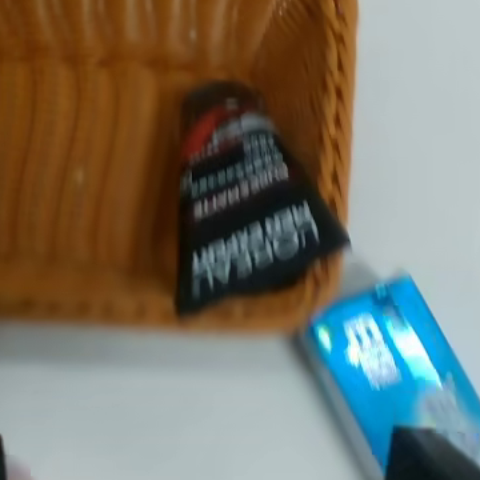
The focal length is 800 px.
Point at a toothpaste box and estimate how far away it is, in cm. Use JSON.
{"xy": [388, 370], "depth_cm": 37.1}
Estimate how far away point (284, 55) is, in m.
0.397
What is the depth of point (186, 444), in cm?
41.5
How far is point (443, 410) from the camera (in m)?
0.367
